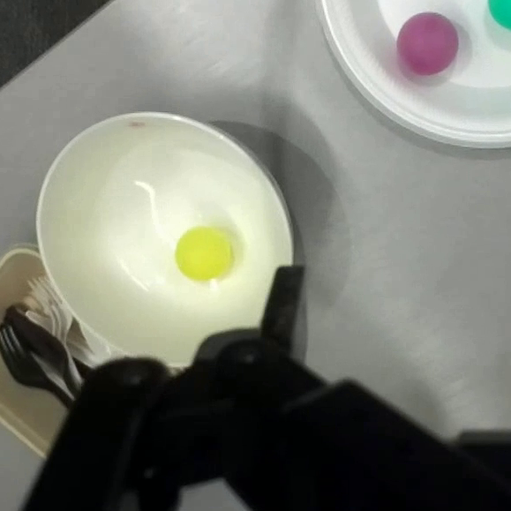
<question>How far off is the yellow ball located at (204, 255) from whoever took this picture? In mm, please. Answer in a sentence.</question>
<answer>From the viewpoint of this photo, the yellow ball located at (204, 255) is 464 mm away.</answer>
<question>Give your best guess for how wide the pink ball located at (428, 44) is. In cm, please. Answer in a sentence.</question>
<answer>The pink ball located at (428, 44) has a width of 3.9 cm.</answer>
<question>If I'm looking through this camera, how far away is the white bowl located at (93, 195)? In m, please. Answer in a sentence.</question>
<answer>The range from the camera to the white bowl located at (93, 195) is 0.460 m.</answer>
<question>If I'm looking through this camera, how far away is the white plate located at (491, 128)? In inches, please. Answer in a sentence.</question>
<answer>Looking through the camera, the white plate located at (491, 128) is about 16.9 in away.</answer>
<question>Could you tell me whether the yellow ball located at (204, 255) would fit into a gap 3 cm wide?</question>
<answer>No</answer>
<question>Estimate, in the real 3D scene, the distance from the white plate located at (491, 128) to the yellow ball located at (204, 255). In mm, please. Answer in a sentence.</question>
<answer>The direct distance between the white plate located at (491, 128) and the yellow ball located at (204, 255) works out to 219 mm.</answer>
